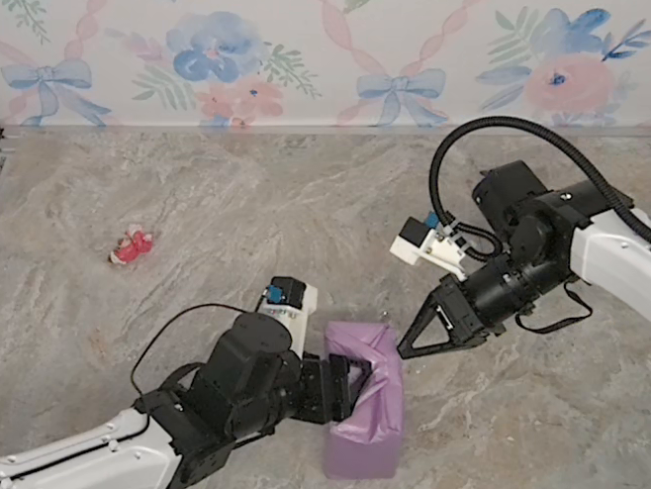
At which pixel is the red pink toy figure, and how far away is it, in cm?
(133, 244), 106.2 cm
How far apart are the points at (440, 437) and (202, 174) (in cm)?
54.9
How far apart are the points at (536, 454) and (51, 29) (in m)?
0.91
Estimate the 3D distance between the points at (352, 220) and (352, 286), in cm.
12.3
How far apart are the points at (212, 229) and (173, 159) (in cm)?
16.8
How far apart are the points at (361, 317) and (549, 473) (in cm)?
30.6
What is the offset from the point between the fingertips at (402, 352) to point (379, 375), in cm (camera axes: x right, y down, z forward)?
-2.2, 3.0, 2.5
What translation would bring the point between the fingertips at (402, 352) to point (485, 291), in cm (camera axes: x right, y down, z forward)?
7.5, -7.2, -5.7
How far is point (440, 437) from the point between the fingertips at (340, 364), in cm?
17.5
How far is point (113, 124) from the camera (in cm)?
128.4
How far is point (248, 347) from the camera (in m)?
0.65
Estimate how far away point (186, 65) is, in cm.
119.1
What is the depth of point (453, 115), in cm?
127.6
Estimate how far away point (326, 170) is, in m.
1.20
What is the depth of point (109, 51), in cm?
115.9
